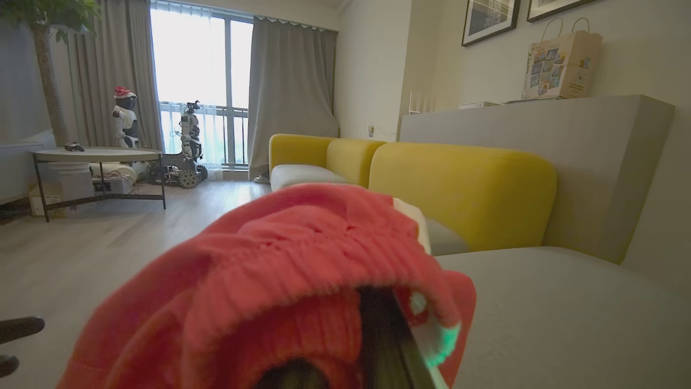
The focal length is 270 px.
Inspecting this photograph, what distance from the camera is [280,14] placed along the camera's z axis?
11.228 feet

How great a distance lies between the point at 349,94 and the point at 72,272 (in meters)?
2.81

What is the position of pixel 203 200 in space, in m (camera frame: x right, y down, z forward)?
(-1.304, 0.066, 2.481)

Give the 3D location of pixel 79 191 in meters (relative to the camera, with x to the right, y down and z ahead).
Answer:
(-1.916, -0.011, 1.887)

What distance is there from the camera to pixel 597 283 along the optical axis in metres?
0.63

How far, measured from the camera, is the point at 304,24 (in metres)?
3.50

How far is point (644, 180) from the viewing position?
2.621ft

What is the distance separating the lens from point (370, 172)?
1.88 metres

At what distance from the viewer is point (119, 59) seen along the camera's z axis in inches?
113.73

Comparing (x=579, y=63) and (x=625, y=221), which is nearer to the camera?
(x=625, y=221)

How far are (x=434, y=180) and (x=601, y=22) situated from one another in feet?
3.07

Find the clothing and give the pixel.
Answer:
(302, 270)

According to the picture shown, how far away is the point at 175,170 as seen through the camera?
3.00 metres

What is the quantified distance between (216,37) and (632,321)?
4286 millimetres

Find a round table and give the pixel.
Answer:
(97, 155)

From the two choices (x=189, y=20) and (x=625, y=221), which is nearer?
(x=625, y=221)

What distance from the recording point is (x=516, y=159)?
917mm

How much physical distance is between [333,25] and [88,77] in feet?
9.55

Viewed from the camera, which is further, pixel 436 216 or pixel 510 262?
pixel 436 216
